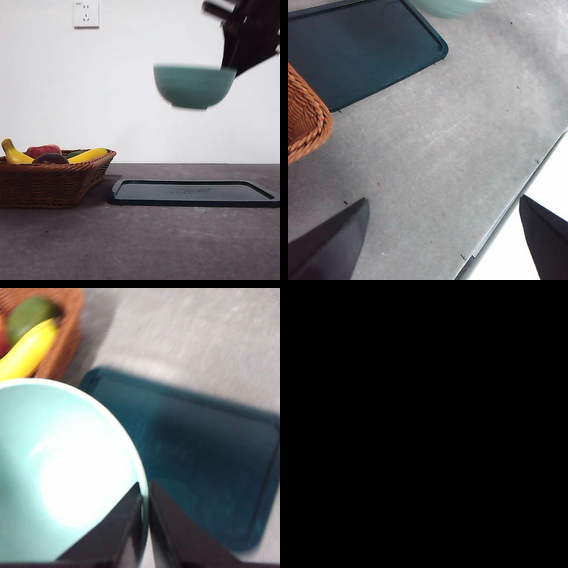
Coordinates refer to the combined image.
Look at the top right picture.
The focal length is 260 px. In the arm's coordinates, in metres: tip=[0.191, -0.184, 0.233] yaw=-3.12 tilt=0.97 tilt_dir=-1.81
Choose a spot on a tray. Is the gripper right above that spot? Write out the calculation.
Tray: at (353, 46)
Spot straight below the gripper: (376, 265)
Offset right in the picture ≈ -0.079 m
Offset up in the picture ≈ 0.299 m
Picture right, in the arm's axes = (cos(yaw), sin(yaw)) = (cos(-3.12), sin(-3.12)) = (-1.000, -0.022)
Picture up, in the arm's axes = (-sin(yaw), cos(yaw)) = (0.022, -1.000)
Move = offset right × picture right + offset up × picture up = -0.079 × (-1.000, -0.022) + 0.299 × (0.022, -1.000) = (0.086, -0.297) m
Target = tip + move = (0.191, -0.184) + (0.086, -0.297) = (0.277, -0.481) m
Distance to move = √(0.086² + (-0.297)²) = 0.309 m
Lined up (within 0.02 m)? 0.309 ≥ 0.02, so no
